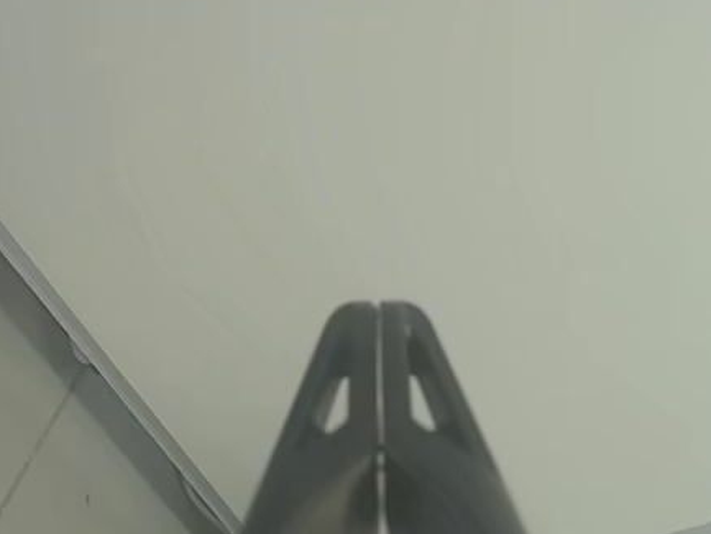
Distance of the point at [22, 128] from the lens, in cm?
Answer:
Its depth is about 71.1 cm.
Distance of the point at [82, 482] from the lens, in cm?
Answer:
Its depth is about 85.9 cm.
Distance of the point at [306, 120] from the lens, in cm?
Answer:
Its depth is about 68.8 cm.
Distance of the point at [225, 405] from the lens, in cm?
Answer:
Its depth is about 86.6 cm.
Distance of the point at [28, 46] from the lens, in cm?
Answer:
Its depth is about 67.1 cm.
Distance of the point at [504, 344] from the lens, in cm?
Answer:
Its depth is about 80.1 cm.
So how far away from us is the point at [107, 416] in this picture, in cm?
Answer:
It's 93.7 cm away.
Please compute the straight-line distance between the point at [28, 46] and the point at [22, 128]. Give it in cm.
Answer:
Looks like 7.6 cm.
